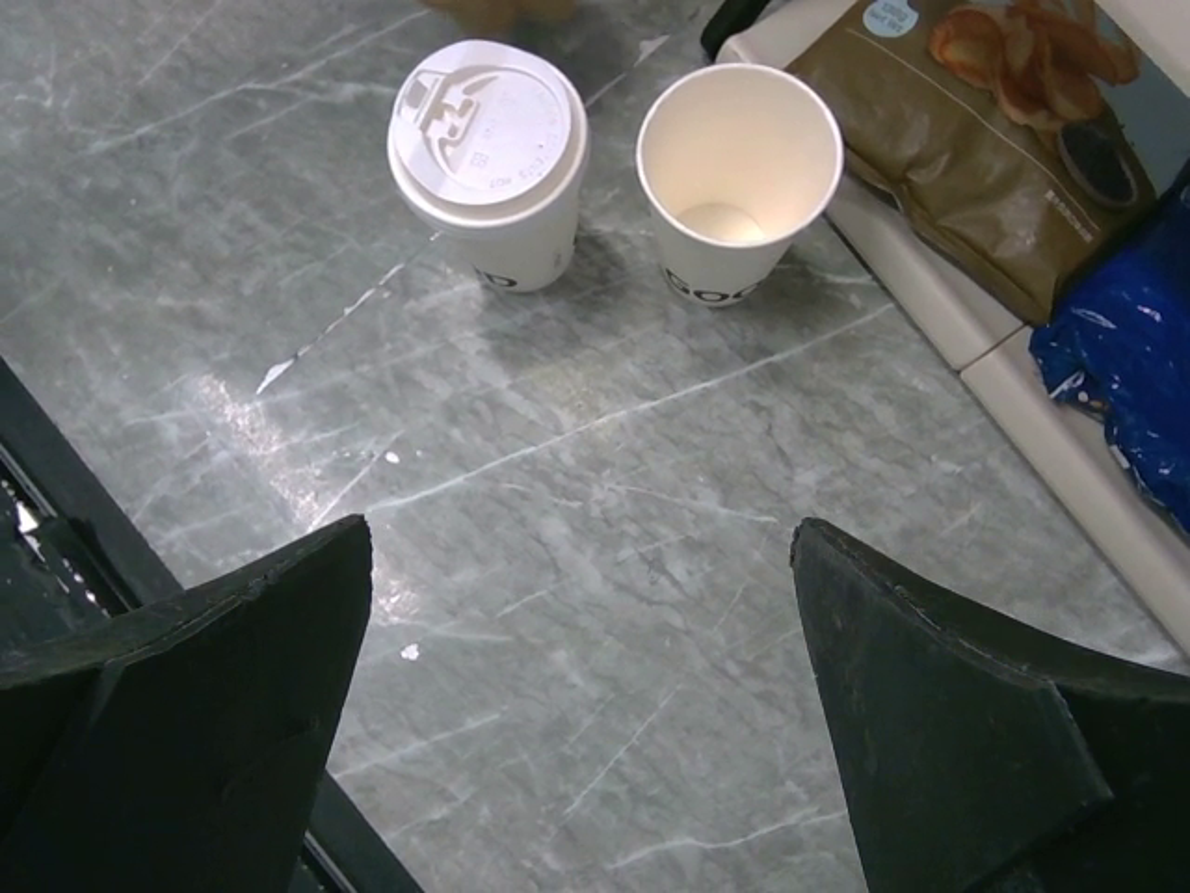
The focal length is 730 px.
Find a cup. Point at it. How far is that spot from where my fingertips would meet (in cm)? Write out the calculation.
Where the fingertips would meet: pixel (582, 533), depth ≈ 14.9 cm
Cup: pixel (489, 140), depth ≈ 31.5 cm
Ahead = object depth − fingertip depth = 31.5 − 14.9 = 16.6 cm
Right of the fingertips ≈ -4.6 cm
Down from the fingertips ≈ -14.9 cm
Straight-line distance = √(ahead² + right² + down²) = √(16.6² + (-4.6)² + (-14.9)²) = 22.8 cm
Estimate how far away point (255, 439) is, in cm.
41.6
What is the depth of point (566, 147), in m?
0.311
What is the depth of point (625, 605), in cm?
39.2
